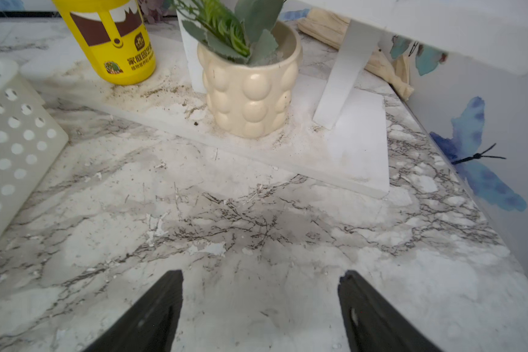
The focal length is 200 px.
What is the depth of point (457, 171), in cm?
30.3
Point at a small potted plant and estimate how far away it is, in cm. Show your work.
Pixel: (255, 114)
Endpoints: (201, 65), (289, 27)
Size in the image = √((289 − 201)² + (65 − 27)²) = 96 px
True size ≈ 8.7 cm
Distance = focal length × true size ÷ size in the image = 200 × 8.7 ÷ 96 = 18.1 cm
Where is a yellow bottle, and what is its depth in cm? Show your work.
Pixel: (99, 12)
Endpoints: (78, 43), (138, 6)
Size in the image = √((138 − 78)² + (43 − 6)²) = 70 px
True size ≈ 6.9 cm
Distance = focal length × true size ÷ size in the image = 200 × 6.9 ÷ 70 = 19.7 cm
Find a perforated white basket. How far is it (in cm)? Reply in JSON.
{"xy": [14, 139], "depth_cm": 17.3}
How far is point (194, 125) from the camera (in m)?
0.235
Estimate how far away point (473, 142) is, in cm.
28.2
